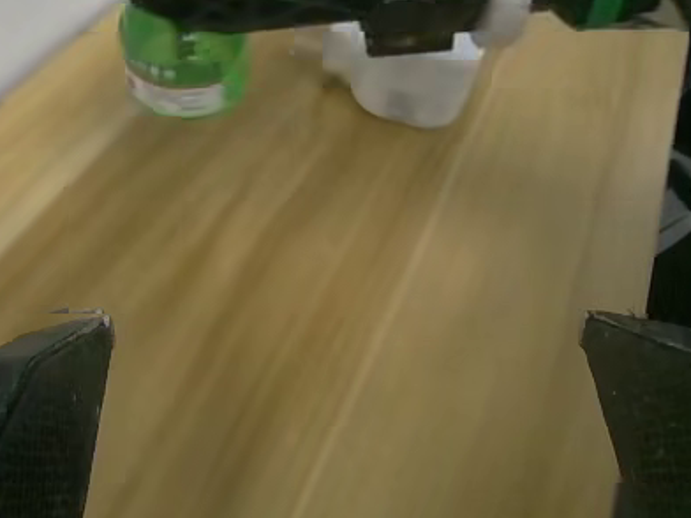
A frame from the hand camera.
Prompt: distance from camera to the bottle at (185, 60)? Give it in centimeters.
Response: 23.1

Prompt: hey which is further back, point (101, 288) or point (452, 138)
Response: point (452, 138)

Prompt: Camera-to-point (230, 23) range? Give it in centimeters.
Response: 20.1

